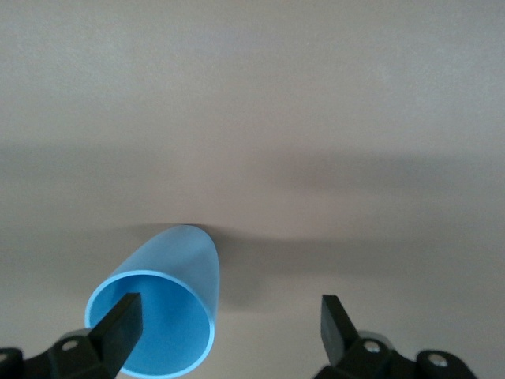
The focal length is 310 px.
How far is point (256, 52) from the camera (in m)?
0.235
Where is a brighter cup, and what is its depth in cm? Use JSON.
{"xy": [172, 270], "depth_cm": 17.8}
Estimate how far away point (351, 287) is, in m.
0.287
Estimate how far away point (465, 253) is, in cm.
27.7
